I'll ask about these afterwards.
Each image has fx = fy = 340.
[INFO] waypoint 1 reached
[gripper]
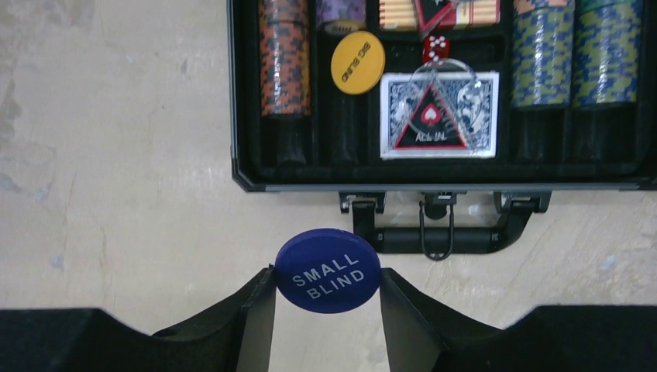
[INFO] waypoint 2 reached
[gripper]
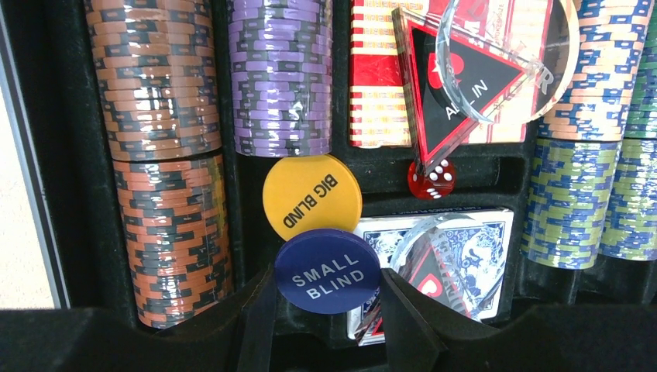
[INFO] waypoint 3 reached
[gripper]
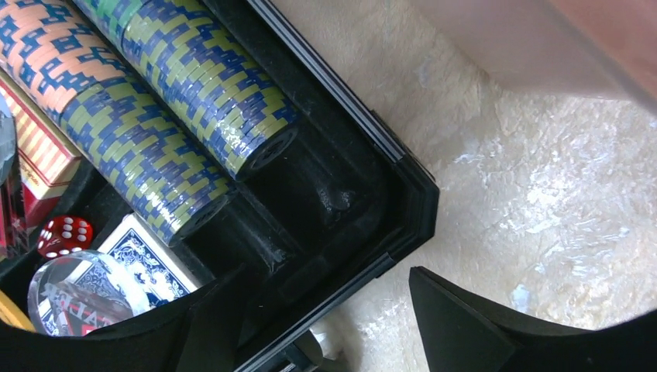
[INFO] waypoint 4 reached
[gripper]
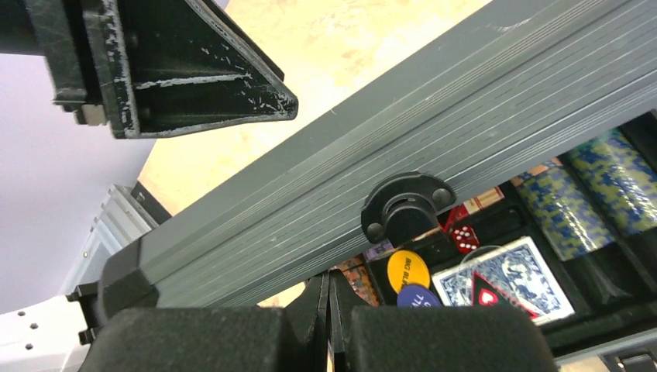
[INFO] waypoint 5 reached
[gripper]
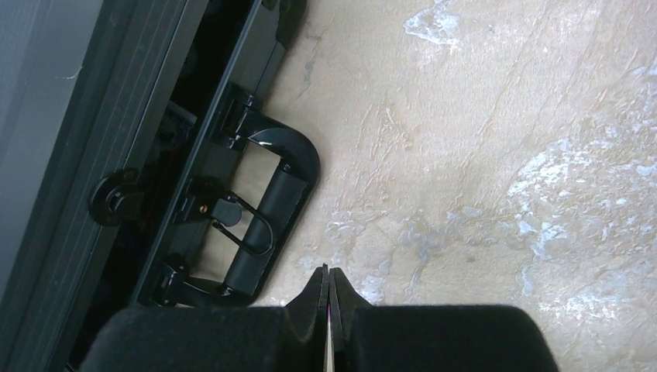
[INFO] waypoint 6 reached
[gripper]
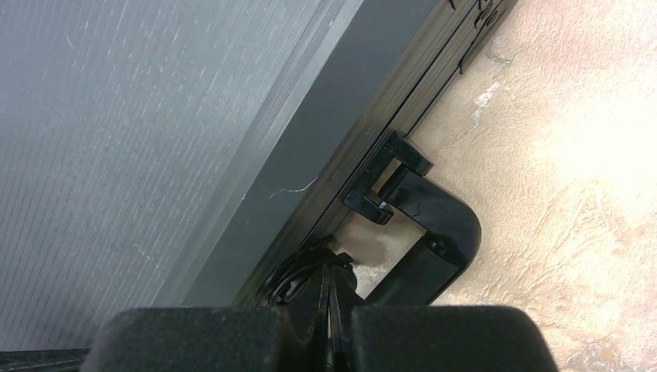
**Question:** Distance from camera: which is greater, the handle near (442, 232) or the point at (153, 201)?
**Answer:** handle near (442, 232)

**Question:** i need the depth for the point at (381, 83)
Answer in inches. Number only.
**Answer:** 3.4

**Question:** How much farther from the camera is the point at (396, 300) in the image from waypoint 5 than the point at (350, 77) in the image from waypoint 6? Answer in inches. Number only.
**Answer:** 4.9

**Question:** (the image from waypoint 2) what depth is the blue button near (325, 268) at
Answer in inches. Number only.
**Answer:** 5.7

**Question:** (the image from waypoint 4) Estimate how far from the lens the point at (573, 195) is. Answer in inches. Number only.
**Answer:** 10.0

